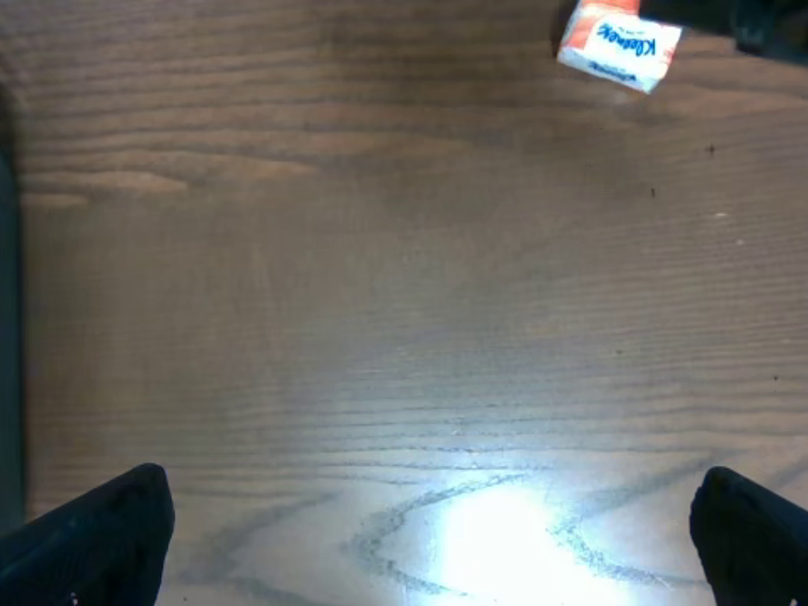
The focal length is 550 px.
Q1. I need the approach-axis distance from the fingertips to the packet. Measure in millimetres. Leave out the unit.
A1. 225

Q2. What's the left-right separation from the fingertips to the packet in millimetres? Leave out the unit. Positive means right.
A2. 92

Q3. What's the vertical misalignment between the gripper heading and the packet, seen in the wrist cam in millimetres? Leave out the unit. Positive means down.
A3. -70

